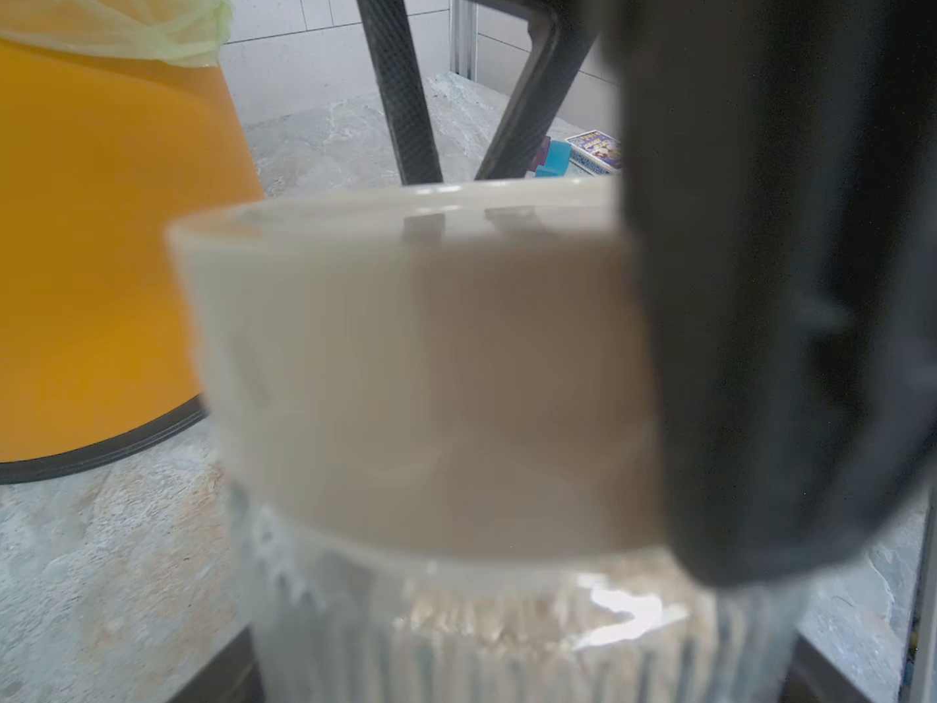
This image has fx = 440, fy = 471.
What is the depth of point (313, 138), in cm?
50.8
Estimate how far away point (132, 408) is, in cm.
23.2
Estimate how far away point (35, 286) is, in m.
0.18
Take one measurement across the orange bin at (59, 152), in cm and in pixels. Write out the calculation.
Actual span ≈ 18.8 cm
Edges: (83, 57), (83, 468)
Apparent span = 468 - 57 = 411 px
